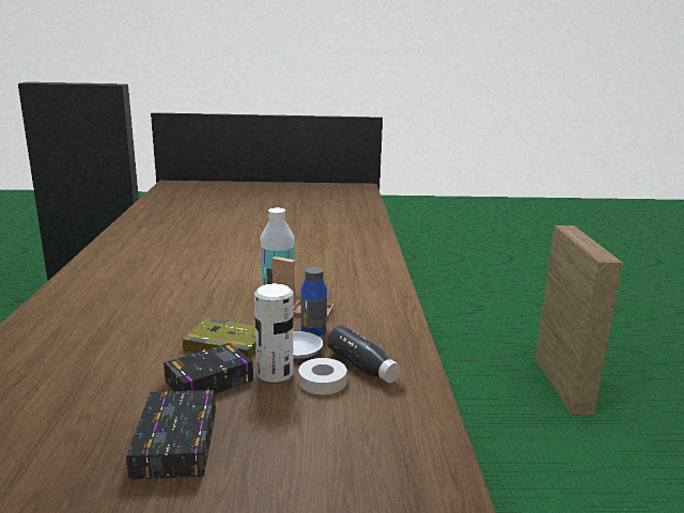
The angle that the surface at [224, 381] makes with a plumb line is 0 degrees.
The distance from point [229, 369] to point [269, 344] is 6.5 cm.
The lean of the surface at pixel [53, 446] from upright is 90 degrees.
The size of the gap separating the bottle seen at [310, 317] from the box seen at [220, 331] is 5.7 cm.
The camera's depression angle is 20 degrees.
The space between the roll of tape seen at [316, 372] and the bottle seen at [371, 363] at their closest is 1.8 cm.
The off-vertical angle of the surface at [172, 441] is 90 degrees.
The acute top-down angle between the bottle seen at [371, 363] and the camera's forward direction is 37 degrees.
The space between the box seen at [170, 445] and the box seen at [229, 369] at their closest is 1.6 cm.
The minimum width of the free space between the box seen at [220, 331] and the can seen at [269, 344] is 3.2 cm.
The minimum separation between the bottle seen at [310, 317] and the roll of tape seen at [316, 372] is 10.6 cm.
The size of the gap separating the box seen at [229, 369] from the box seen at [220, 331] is 0.8 cm.
